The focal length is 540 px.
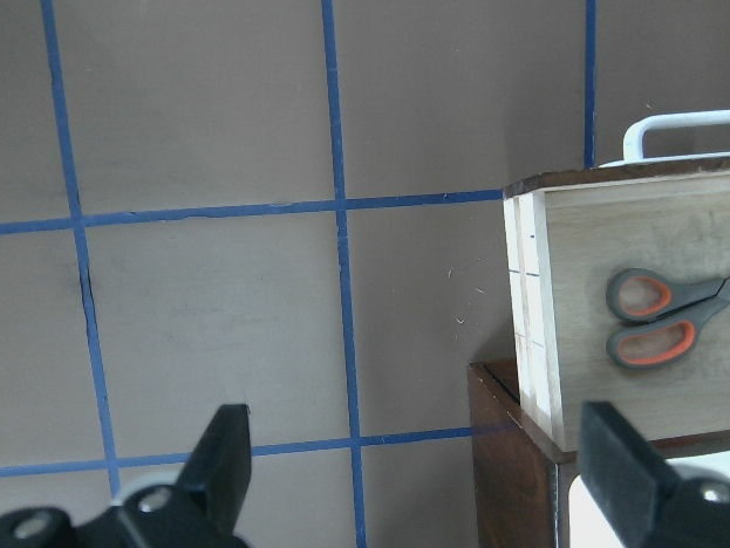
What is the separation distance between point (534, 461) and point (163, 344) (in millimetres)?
341

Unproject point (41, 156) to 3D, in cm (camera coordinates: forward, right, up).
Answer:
(48.5, -28.8, 10.5)

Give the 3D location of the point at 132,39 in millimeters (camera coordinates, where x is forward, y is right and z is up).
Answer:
(482, -206, 208)

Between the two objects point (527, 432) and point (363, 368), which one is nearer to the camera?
point (527, 432)

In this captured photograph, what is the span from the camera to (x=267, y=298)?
1.677ft

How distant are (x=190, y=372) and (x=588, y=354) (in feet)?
1.16

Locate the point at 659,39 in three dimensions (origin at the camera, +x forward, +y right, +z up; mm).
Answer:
(518, 283, 226)

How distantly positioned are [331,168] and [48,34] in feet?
0.89

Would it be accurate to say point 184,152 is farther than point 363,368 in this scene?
No

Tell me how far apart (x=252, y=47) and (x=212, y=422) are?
1.442ft

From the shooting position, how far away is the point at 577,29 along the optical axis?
1.679 ft

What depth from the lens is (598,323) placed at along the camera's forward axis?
0.42m

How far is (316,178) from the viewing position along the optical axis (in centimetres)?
50.3

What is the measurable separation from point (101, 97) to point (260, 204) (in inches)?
6.56

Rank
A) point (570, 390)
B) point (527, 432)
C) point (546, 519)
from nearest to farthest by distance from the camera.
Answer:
point (546, 519)
point (527, 432)
point (570, 390)

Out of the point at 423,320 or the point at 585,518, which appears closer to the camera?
the point at 585,518

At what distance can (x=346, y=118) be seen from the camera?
0.50m

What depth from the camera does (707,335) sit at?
42.2 centimetres

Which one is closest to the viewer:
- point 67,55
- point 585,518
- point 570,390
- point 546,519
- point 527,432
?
point 585,518

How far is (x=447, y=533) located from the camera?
1.791 ft

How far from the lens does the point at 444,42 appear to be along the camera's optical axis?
0.51 metres

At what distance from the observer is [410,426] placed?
0.53 m

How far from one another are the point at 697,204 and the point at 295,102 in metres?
0.34
